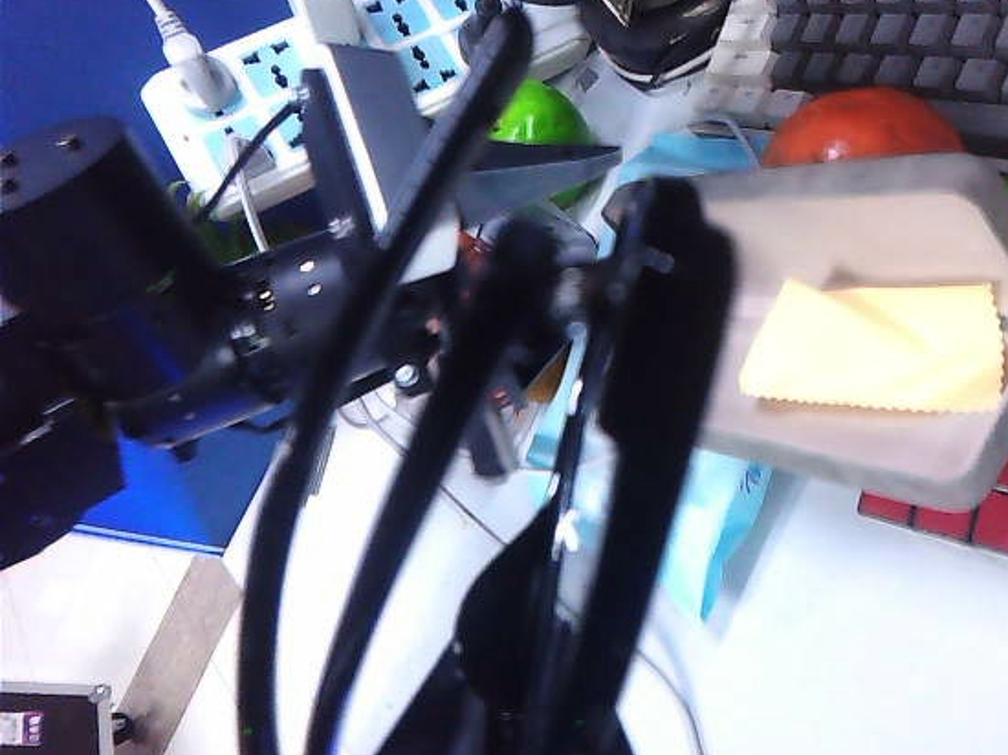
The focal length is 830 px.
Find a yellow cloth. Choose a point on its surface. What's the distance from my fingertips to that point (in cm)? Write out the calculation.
Where the fingertips would meet: pixel (519, 646), depth ≈ 9.6 cm
Yellow cloth: pixel (856, 347), depth ≈ 28.6 cm
Ahead = object depth − fingertip depth = 28.6 − 9.6 = 19.0 cm
Right of the fingertips ≈ 9.8 cm
Down from the fingertips ≈ -2.8 cm
Total distance = √(ahead² + right² + down²) = √(19.0² + 9.8² + (-2.8)²) = 21.6 cm
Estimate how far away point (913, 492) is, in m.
0.249
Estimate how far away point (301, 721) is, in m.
0.529
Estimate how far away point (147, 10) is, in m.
0.493
